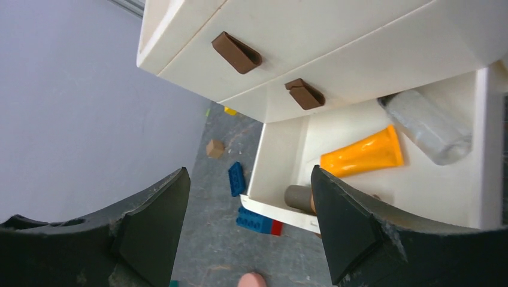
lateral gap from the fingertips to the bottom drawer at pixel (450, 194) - right 0.169 m
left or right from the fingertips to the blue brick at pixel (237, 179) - left
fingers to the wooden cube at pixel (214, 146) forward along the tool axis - 0.287 m
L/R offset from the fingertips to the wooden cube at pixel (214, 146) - left 0.086 m
